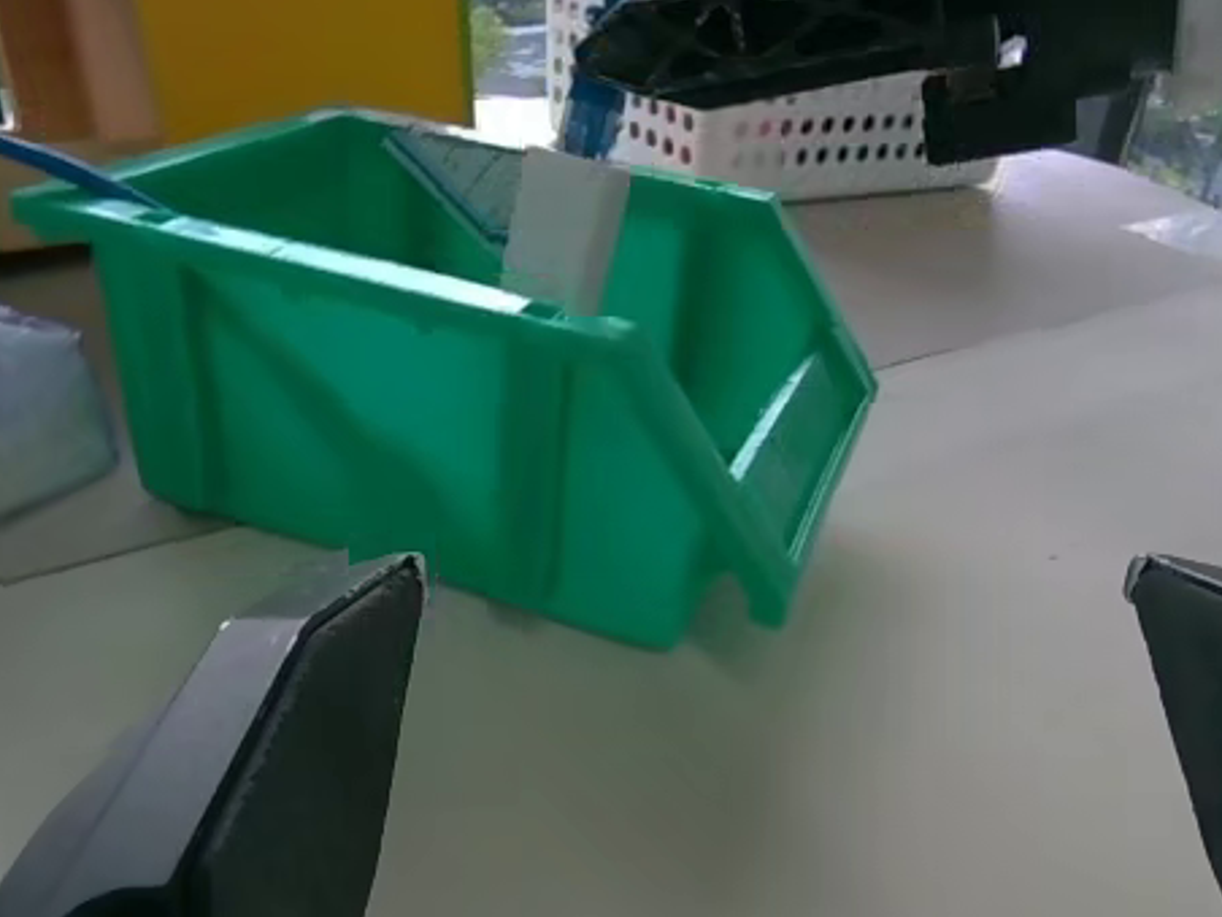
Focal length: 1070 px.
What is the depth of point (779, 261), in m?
0.28
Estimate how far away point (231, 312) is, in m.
0.23
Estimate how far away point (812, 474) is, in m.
0.26
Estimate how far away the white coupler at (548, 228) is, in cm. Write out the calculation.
Actual size: about 2.3 cm
Endpoints: (511, 220), (617, 245)
Size in pixels = sqrt((617 - 511)^2 + (245 - 220)^2) = 109 px
Depth = focal length * actual size / size in pixels = 1070 * 2.3 / 109 = 22.6 cm
